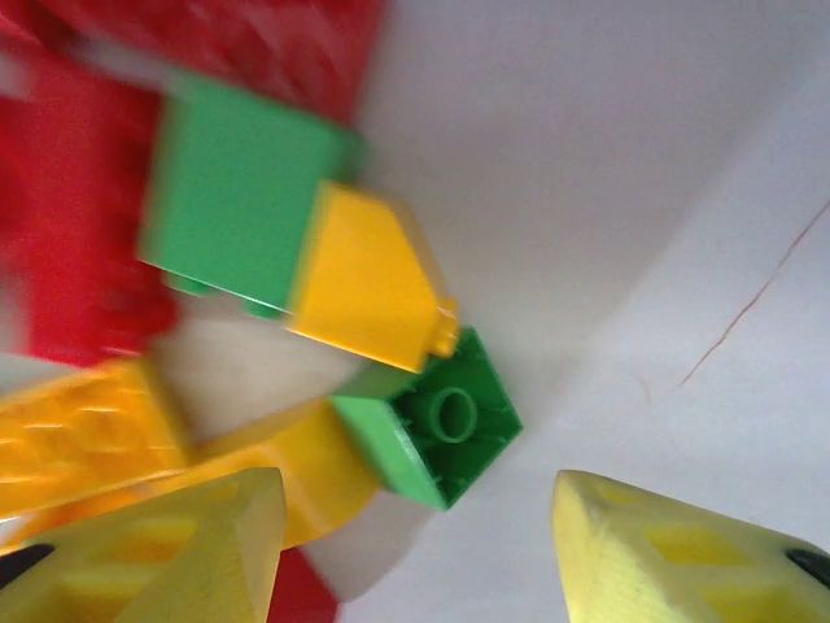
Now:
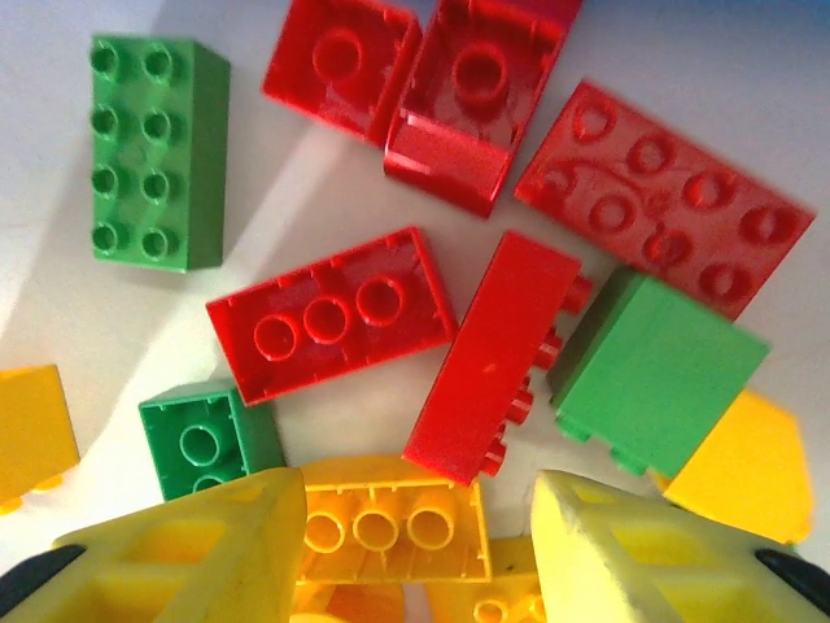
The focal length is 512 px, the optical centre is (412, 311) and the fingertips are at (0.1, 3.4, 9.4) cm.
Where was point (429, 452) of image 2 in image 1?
[42, 341]
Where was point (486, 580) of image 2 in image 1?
[178, 471]
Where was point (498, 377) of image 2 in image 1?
[70, 238]
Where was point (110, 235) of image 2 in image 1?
out of view
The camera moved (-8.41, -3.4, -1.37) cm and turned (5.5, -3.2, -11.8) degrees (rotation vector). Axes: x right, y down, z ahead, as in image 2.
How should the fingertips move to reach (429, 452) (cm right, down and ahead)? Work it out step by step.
Match in image 1: (42, 341)
Lens distortion: small
With the camera's turn undone = (42, 341) rotated by (-5.5, 3.2, 11.8) degrees = (79, 317)
Disparity in x = 79 − 429 = -350 px
Pixels from centre = 79 − 412 = -333 px
Depth = (focal length × move right − pixels from centre × move ahead) ÷ disparity = (512 × (-8.41) − (-333) × (-1.37)) ÷ (-350) = (-4305.92 − 456.21) ÷ (-350) = -4762.13 ÷ (-350) = 13.6 cm
Right of the camera = (x − centre x) × depth ÷ focal length = (429 − 412) × 13.6 ÷ 512 = 0.5 cm
Down from the camera = (y − centre y) × depth ÷ focal length = (452 − 311) × 13.6 ÷ 512 = 3.7 cm
Offset = (right, down, depth) − fingertips = (0.5, 3.7, 13.6) − (0.1, 3.4, 9.4) = (0.4, 0.3, 4.2) cm
If I closed now, would that point be between the fingertips? no
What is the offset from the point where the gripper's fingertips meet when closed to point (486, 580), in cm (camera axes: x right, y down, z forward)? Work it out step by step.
Match in image 1: (178, 471)
Lens distortion: small
With the camera's turn undone = (178, 471) rotated by (-5.5, 3.2, 11.8) degrees = (172, 472)
Disparity in x = 172 − 486 = -314 px
Pixels from centre = 172 − 412 = -240 px
Depth = (focal length × move right − pixels from centre × move ahead) ÷ disparity = (512 × (-8.41) − (-240) × (-1.37)) ÷ (-314) = (-4305.92 − 328.8) ÷ (-314) = -4634.72 ÷ (-314) = 14.8 cm
Right of the camera = (x − centre x) × depth ÷ focal length = (486 − 412) × 14.8 ÷ 512 = 2.1 cm
Down from the camera = (y − centre y) × depth ÷ focal length = (580 − 311) × 14.8 ÷ 512 = 7.8 cm
Offset = (right, down, depth) − fingertips = (2.1, 7.8, 14.8) − (0.1, 3.4, 9.4) = (2.0, 4.4, 5.4) cm
If I closed now, would that point be between the fingertips? no
